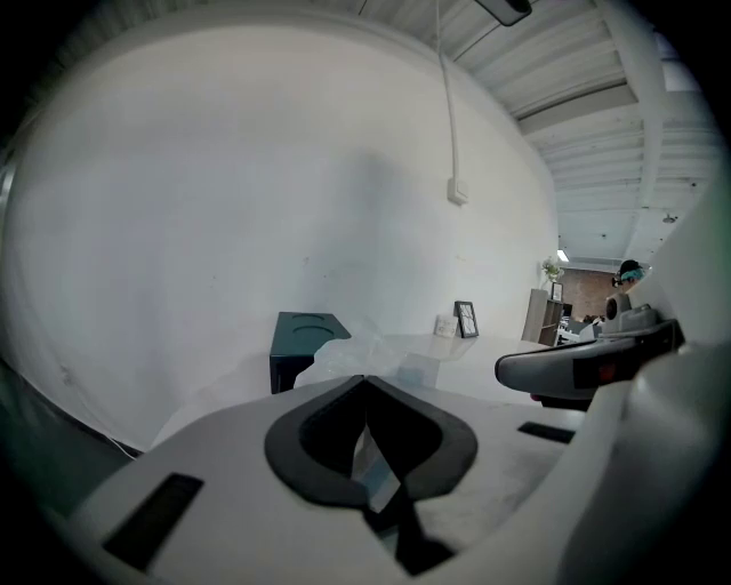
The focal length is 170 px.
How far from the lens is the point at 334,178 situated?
0.43 metres

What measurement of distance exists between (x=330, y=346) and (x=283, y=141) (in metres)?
0.55

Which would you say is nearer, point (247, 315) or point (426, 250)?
point (247, 315)

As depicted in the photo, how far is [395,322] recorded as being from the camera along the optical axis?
0.57 meters

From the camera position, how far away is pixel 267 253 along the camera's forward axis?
397 millimetres

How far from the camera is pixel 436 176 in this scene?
21.96 inches

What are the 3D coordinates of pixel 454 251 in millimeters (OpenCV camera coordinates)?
(352, -164, 630)

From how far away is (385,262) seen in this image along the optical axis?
1.719 feet

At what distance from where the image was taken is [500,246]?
765 millimetres

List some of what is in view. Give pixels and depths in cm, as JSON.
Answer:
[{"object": "box", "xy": [300, 344], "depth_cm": 26.8}]

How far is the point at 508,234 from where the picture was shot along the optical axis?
79.2 cm

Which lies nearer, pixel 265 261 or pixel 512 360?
pixel 512 360

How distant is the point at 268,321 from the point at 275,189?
0.35 meters

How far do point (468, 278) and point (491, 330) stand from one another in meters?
0.39

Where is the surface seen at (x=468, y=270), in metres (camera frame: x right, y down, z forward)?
(0.448, -0.100, 0.677)

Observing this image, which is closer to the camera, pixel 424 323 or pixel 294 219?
pixel 294 219

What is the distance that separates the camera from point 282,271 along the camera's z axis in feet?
1.37

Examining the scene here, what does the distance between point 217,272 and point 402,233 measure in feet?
1.77
